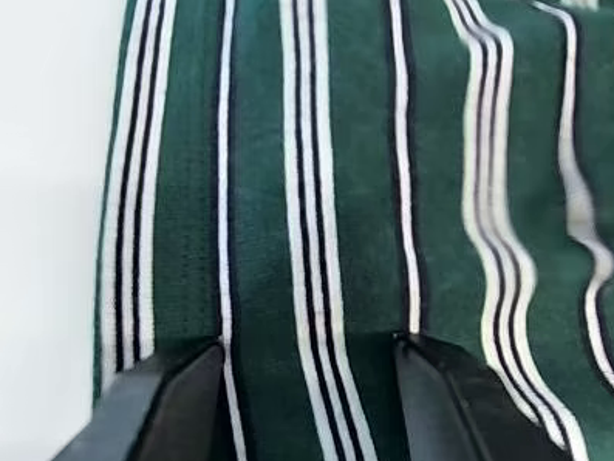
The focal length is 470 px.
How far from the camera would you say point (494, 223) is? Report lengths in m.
0.113 metres
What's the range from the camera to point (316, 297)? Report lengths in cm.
10.1 centimetres
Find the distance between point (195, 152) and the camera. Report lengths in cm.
10.9 centimetres
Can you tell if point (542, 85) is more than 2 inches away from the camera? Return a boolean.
true
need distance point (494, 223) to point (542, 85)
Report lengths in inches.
1.6 inches
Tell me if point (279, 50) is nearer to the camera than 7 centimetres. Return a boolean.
false
